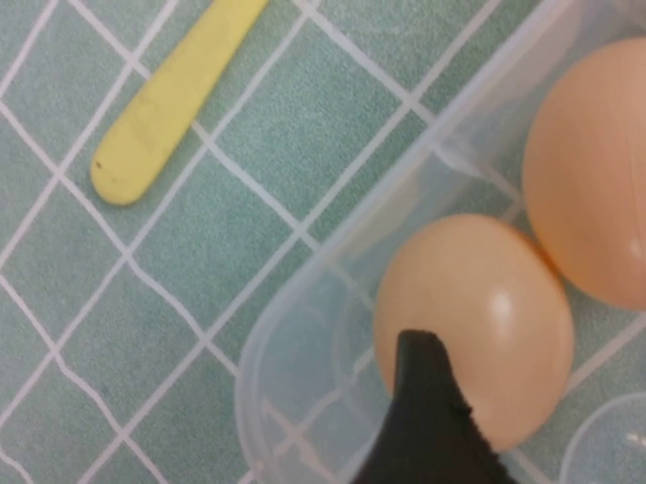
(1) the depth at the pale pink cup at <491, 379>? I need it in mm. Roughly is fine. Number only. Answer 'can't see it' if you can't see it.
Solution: can't see it
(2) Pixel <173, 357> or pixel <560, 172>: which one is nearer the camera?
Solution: pixel <560, 172>
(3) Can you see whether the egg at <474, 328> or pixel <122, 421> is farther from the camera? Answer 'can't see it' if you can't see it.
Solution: pixel <122, 421>
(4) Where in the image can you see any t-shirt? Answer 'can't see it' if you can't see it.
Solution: can't see it
